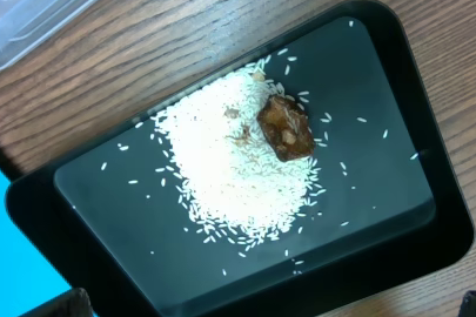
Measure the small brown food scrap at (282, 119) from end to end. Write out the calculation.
Physical size ≈ 4.3 cm
Edges: (271, 95), (300, 156)
Size in pixels = √((300 - 271)² + (156 - 95)²) = 68 px
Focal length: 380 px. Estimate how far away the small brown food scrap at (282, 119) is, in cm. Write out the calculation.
Distance from the camera = focal length × physical size / size in pixels = 380 × 4.3 / 68 = 24.0 cm
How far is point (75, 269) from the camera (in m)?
0.28
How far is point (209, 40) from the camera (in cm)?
24.5
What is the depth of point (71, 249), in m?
0.28
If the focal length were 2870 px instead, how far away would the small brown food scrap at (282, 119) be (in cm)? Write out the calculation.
Distance from the camera = focal length × physical size / size in pixels = 2870 × 4.3 / 68 = 181.5 cm
